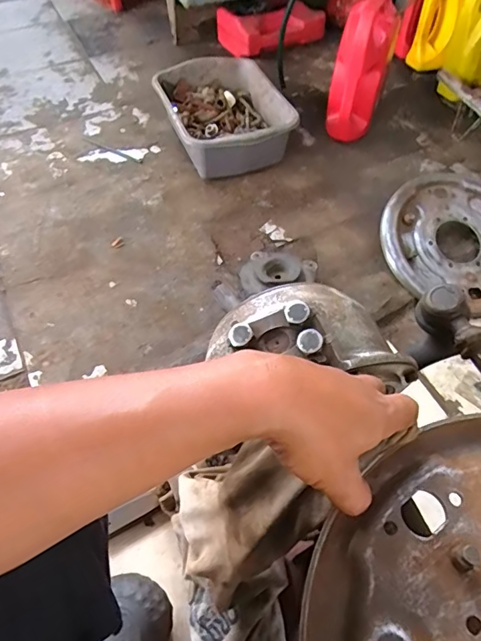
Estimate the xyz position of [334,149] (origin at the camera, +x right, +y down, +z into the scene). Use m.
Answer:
(0.212, -0.386, 1.052)

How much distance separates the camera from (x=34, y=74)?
1171 mm

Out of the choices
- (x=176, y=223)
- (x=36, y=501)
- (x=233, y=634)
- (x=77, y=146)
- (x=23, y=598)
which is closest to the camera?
(x=36, y=501)

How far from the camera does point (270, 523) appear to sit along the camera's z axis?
353 millimetres

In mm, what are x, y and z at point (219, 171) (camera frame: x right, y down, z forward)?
(-45, -316, 990)

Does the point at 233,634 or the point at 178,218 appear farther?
the point at 178,218

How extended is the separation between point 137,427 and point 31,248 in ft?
2.553

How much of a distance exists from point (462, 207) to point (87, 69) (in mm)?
976

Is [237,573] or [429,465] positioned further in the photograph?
[237,573]

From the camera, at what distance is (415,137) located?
1.085 metres

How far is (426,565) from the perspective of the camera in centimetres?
29.1

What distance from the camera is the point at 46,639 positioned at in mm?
274

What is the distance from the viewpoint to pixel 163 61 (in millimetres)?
1250

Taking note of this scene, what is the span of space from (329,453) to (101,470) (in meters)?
0.120

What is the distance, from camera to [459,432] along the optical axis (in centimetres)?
34.3

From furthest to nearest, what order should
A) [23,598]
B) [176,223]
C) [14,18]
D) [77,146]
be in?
[14,18]
[77,146]
[176,223]
[23,598]

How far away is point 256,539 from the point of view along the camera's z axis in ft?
1.208

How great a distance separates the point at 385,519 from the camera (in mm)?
306

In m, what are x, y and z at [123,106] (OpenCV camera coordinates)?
(-0.284, -0.519, 1.128)

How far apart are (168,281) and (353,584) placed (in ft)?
2.115

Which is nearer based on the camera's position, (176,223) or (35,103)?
(176,223)

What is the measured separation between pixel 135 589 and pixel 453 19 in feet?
4.207

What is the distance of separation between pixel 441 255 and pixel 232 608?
0.678 metres
